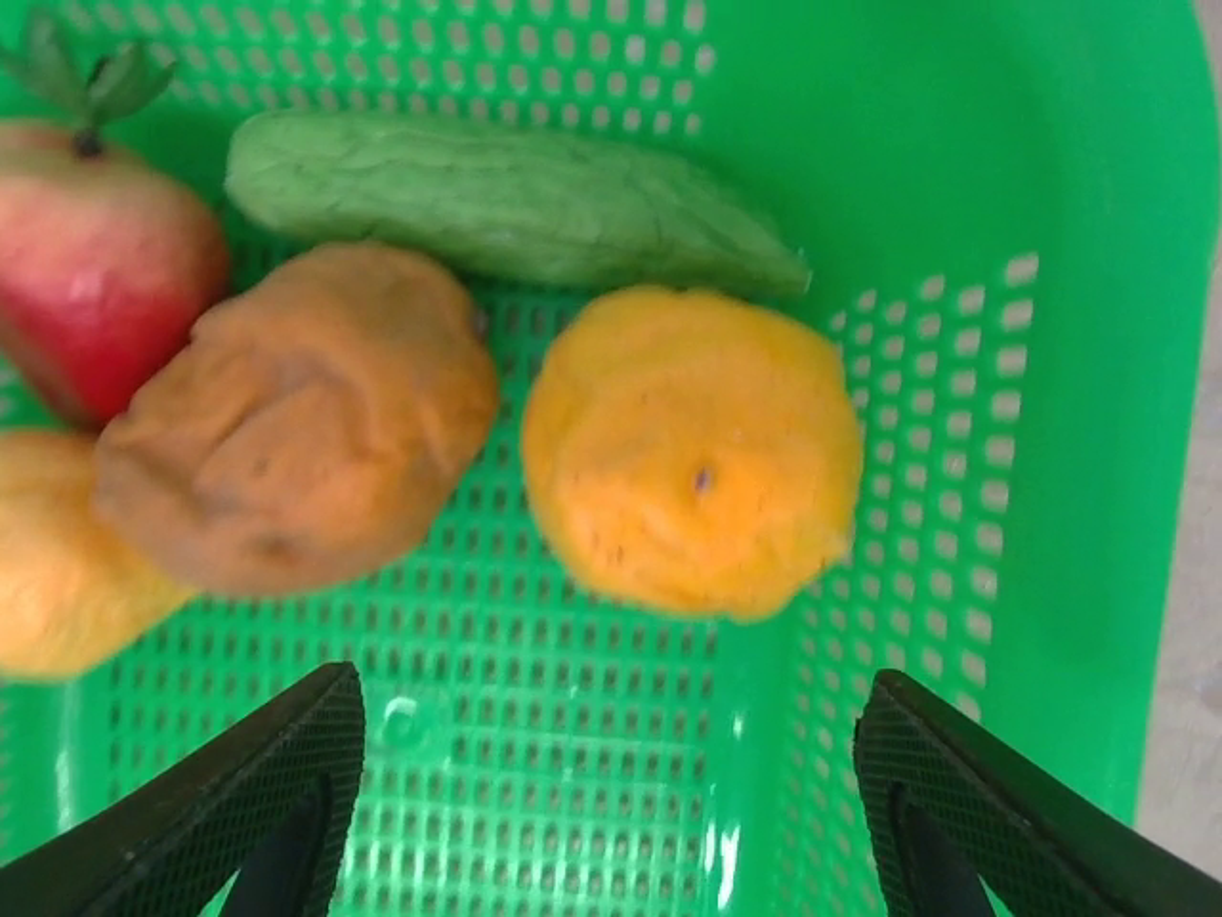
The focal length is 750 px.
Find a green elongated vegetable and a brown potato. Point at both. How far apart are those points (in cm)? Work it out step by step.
Green elongated vegetable: at (506, 201), depth ≈ 16.2 cm
Brown potato: at (296, 440), depth ≈ 14.1 cm
Offset across the image ≈ 6.4 cm
Depth offset = 16.2 - 14.1 = 2.1 cm
Straight-line distance = sqrt(offset across the image^2 + depth offset^2) = sqrt(6.4^2 + 2.1^2) = 6.7 cm
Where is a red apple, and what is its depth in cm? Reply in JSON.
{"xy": [96, 258], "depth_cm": 15.0}
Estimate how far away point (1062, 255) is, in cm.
11.0
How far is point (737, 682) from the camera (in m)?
0.20
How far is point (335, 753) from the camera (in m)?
0.09
